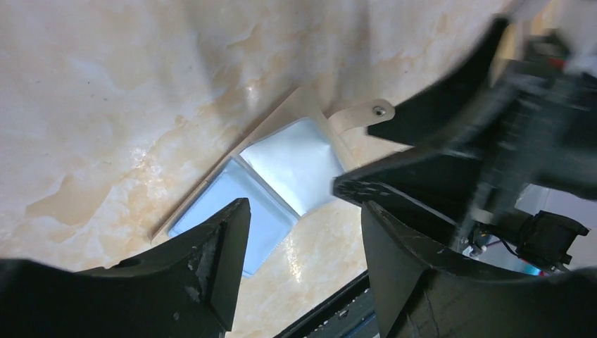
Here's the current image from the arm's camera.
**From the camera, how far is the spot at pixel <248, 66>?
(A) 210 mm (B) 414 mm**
(A)

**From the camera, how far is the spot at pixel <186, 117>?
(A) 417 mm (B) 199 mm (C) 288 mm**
(B)

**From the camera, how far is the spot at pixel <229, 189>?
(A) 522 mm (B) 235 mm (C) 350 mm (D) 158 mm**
(B)

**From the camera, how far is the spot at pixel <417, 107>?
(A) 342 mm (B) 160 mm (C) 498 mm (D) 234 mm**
(D)

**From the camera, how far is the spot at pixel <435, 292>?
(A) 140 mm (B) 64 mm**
(B)

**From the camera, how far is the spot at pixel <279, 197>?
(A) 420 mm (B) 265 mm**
(B)

